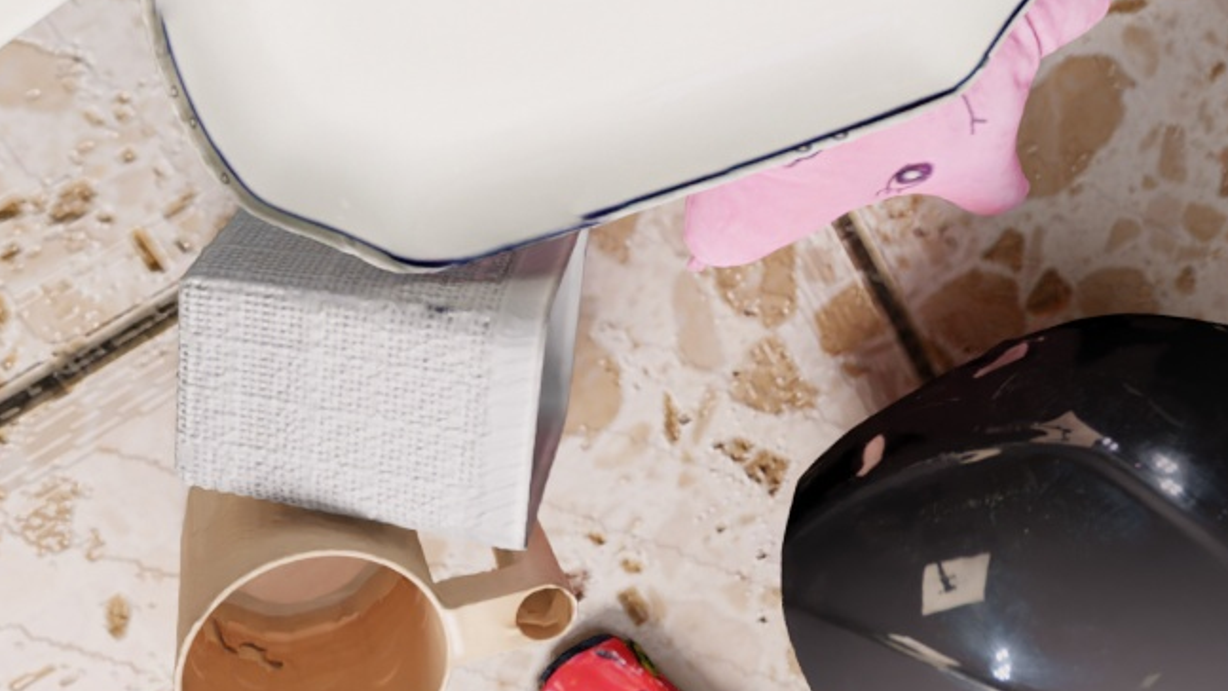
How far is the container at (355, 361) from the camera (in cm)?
56.9
